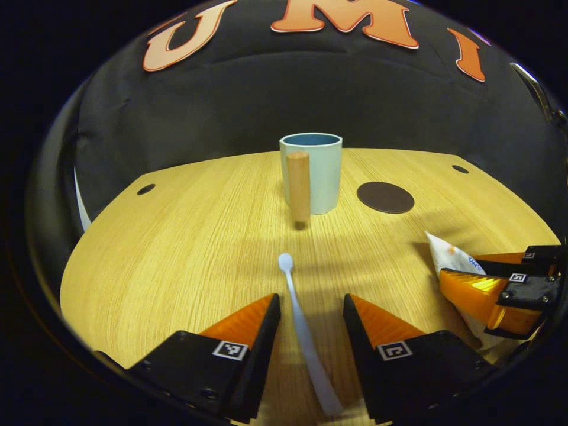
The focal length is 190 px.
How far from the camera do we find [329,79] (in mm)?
338

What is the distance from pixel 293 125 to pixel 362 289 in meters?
0.45

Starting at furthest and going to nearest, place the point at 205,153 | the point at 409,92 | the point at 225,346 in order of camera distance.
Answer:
the point at 205,153 → the point at 409,92 → the point at 225,346

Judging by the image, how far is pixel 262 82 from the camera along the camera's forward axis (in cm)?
35.0

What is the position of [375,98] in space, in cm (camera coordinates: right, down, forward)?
(22.2, -34.1, 36.2)

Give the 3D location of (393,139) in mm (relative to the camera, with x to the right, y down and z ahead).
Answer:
(304, -242, 437)

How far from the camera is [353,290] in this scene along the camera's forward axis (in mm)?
152

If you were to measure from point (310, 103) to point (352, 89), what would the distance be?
0.382 ft

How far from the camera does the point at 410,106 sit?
0.35 meters

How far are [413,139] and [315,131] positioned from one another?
0.30 m

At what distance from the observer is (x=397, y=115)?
0.38 m

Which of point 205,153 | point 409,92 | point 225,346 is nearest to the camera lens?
point 225,346

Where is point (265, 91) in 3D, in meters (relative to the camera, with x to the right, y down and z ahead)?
(-0.055, -0.333, 0.370)

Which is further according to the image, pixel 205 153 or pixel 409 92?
pixel 205 153

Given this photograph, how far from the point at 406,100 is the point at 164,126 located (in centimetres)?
67.8

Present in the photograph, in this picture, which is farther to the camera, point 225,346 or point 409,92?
point 409,92

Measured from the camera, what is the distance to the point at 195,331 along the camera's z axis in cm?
13.2

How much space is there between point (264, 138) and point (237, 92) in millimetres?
167

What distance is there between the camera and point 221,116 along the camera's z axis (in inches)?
16.49

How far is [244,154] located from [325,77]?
32.3 cm

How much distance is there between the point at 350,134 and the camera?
0.45m

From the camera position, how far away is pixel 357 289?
0.15m
